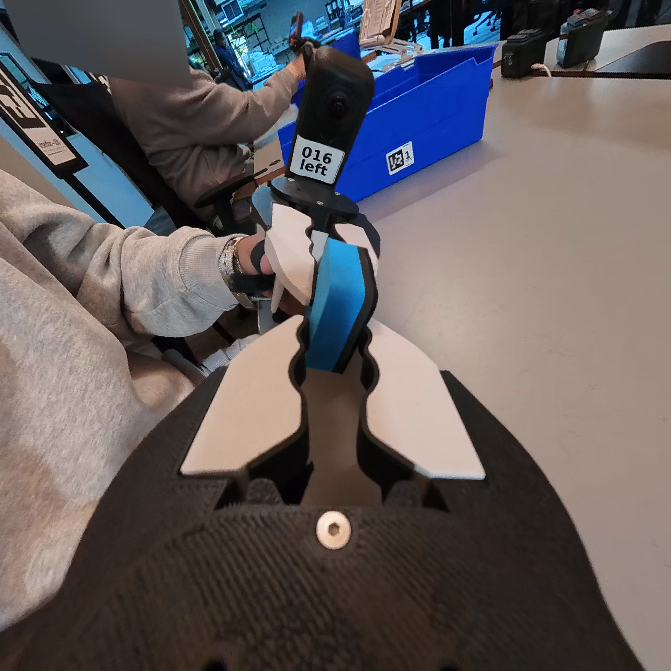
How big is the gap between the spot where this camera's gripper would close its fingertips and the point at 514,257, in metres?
0.203

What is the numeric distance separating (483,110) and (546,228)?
25.4 cm

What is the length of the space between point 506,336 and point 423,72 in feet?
1.783

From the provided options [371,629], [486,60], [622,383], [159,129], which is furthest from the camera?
[159,129]

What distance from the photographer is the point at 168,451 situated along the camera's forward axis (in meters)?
0.067

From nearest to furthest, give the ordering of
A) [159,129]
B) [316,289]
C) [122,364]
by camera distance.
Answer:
[316,289] < [122,364] < [159,129]

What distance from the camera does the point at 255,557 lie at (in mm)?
47

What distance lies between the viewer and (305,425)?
7.6 cm

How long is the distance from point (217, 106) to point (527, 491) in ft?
3.730

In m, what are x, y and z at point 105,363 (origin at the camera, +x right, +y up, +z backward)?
(-0.198, -0.024, -0.242)

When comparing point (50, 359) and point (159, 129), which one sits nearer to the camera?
point (50, 359)

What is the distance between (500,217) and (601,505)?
26.5 centimetres

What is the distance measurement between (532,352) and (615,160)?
26.3 centimetres

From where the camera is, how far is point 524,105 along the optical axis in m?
0.456

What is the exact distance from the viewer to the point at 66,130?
3.535 m

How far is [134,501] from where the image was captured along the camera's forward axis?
0.058 meters

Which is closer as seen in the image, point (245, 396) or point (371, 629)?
point (371, 629)

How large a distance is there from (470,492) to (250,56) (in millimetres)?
6528

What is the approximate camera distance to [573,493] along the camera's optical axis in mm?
140

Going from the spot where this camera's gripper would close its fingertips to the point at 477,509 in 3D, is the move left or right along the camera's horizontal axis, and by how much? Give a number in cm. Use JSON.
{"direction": "right", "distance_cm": 3.0}

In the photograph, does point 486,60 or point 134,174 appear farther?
point 134,174

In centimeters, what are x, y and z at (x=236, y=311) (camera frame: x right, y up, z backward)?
(-58.8, 14.4, -167.1)

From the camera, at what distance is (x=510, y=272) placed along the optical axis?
24.4cm

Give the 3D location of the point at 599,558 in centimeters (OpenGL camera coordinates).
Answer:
(11.6, -9.8, -12.3)

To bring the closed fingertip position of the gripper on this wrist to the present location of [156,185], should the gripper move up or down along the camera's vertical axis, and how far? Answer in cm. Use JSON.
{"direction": "up", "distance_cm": 51.2}

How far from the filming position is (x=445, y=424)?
0.076m

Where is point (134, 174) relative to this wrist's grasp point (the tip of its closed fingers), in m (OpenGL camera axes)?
(-0.663, 0.523, -0.782)
